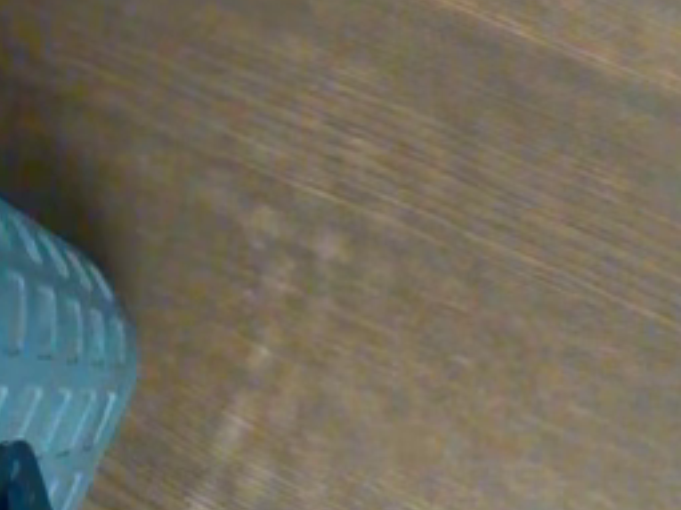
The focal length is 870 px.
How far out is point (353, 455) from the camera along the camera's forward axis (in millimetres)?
381

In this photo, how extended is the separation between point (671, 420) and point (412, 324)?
0.118 m

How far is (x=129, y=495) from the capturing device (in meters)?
0.397

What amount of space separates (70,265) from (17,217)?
0.031 meters

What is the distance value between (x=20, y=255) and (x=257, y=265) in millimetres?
138

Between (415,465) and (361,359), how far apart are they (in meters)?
0.051

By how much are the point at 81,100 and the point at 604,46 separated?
9.95 inches

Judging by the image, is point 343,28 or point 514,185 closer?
point 514,185

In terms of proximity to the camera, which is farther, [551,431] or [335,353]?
[335,353]

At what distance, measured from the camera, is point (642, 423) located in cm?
35.9

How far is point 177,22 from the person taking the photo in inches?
17.18

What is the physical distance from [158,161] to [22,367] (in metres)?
0.170

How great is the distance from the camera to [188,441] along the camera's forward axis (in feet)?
1.299

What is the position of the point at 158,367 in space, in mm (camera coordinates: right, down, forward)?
(-77, 48, 405)

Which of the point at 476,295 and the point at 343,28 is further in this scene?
the point at 343,28

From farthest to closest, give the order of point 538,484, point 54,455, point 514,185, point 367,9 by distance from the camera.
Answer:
point 367,9, point 514,185, point 538,484, point 54,455

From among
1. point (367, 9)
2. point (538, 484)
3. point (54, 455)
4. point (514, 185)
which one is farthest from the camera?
point (367, 9)

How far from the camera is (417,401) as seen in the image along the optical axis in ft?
1.245

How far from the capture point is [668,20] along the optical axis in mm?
388

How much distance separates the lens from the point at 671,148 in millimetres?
376

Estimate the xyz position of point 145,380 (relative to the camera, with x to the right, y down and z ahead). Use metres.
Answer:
(-0.083, 0.054, 0.405)

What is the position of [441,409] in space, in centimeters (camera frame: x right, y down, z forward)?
(4.5, 6.6, 37.7)

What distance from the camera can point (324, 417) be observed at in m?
0.386
